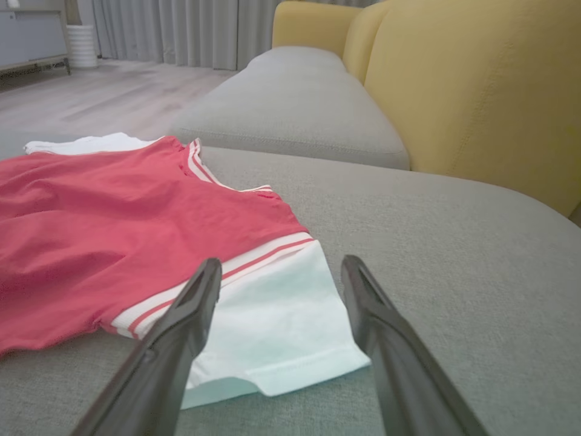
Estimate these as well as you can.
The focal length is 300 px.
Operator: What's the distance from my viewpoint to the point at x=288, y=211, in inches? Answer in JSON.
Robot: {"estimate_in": 10.7}
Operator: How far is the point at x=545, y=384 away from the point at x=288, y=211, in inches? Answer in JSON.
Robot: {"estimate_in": 8.6}
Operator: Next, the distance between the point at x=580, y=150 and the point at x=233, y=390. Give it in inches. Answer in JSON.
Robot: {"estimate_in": 27.8}
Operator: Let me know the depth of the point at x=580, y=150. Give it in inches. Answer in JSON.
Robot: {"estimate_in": 21.4}
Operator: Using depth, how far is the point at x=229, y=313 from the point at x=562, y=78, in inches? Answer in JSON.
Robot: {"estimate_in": 24.7}
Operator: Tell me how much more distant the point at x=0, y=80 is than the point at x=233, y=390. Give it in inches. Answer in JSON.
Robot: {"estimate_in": 84.7}
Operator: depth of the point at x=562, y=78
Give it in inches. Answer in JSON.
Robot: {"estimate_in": 19.3}
